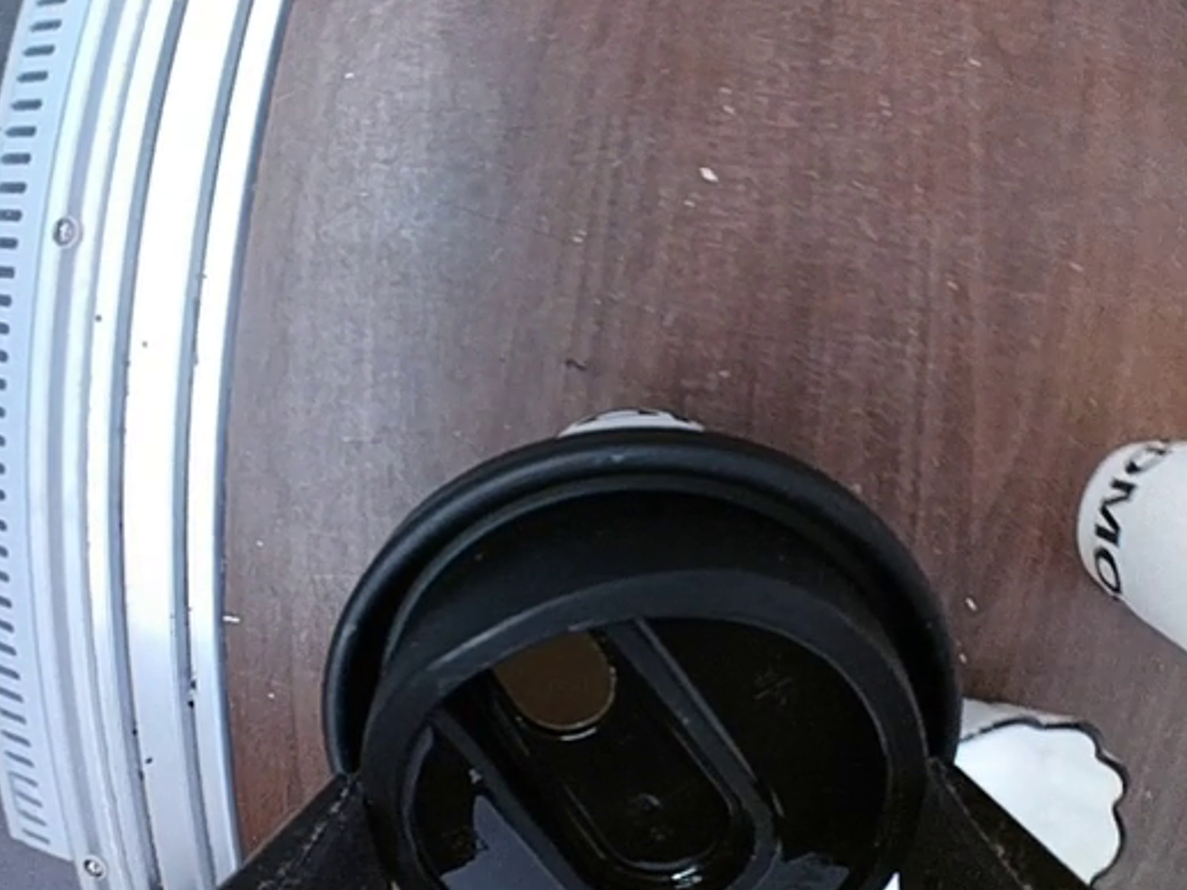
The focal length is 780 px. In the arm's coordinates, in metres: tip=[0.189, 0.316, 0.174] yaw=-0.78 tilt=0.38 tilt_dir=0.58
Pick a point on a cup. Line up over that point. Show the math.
Cup: at (1178, 516)
Where the gripper would land: (645, 808)
Error right in the image ≈ 0.178 m
Error up in the image ≈ 0.010 m
Image right, in the arm's axes = (cos(yaw), sin(yaw)) = (cos(-0.78), sin(-0.78)) = (0.711, -0.703)
Image up, in the arm's axes = (-sin(yaw), cos(yaw)) = (0.703, 0.711)
Move = error right · image right + error up · image up = 0.178 · (0.711, -0.703) + 0.010 · (0.703, 0.711) = (0.134, -0.118) m
Target = tip + move = (0.189, 0.316) + (0.134, -0.118) = (0.323, 0.198) m
Distance to move = √(0.134² + (-0.118)²) = 0.179 m
Lined up before the move (within 0.02 m)? 0.179 ≥ 0.02, so no
